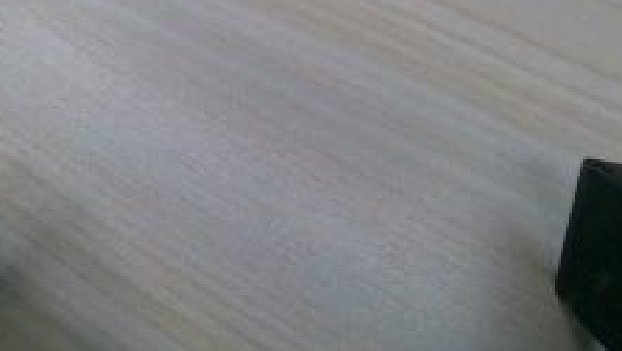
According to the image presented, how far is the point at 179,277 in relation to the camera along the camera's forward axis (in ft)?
0.334

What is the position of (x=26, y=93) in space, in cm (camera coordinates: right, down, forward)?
(-5.5, -1.6, 11.0)

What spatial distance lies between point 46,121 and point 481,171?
0.081 m

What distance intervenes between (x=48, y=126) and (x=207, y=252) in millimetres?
39

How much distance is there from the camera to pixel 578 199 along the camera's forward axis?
90 millimetres

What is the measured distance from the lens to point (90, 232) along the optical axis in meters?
0.102

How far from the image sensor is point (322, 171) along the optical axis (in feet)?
0.369

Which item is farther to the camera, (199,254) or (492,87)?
(492,87)

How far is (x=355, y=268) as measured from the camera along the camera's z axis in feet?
0.351

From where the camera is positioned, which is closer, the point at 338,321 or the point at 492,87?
the point at 338,321

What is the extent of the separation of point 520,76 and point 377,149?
3.4cm

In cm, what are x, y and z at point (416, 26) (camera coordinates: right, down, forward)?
(2.1, -3.1, 12.7)

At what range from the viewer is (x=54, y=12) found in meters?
0.117

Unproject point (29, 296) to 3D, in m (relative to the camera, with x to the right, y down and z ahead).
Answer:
(-0.047, 0.020, 0.097)

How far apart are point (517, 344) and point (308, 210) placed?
4.0cm

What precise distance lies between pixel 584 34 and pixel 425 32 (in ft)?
0.106

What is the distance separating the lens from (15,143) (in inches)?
4.17

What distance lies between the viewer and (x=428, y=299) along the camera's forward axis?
10.7 centimetres

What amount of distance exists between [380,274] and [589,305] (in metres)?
0.031

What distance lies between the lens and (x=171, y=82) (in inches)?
4.52
